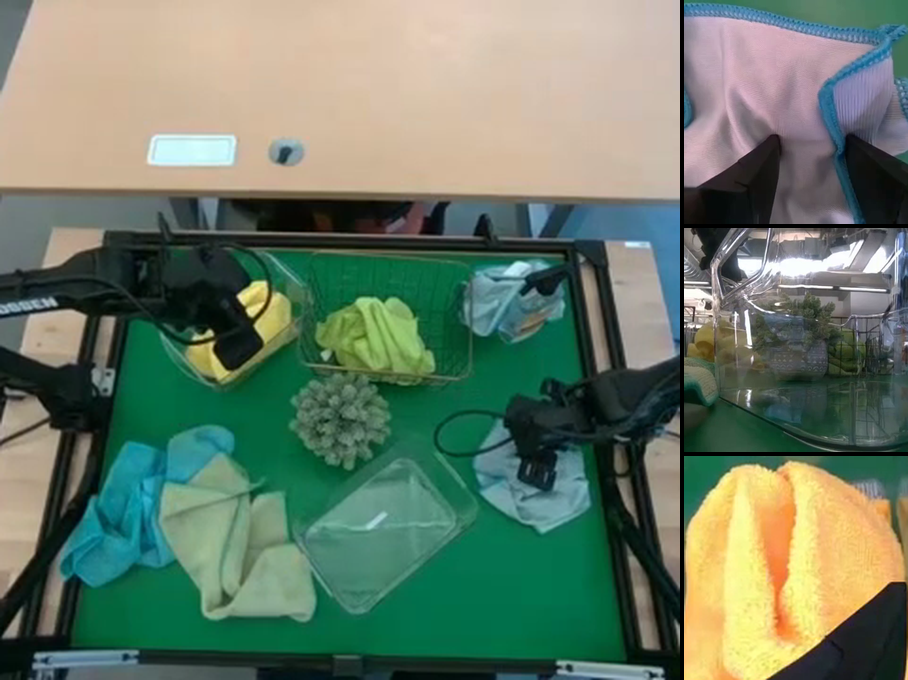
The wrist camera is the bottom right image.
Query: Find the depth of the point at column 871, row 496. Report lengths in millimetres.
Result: 327
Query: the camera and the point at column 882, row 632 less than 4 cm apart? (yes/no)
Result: no
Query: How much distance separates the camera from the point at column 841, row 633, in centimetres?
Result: 7.7
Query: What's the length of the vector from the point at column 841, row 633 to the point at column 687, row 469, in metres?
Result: 0.245
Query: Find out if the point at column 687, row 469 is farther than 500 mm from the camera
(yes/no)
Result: no
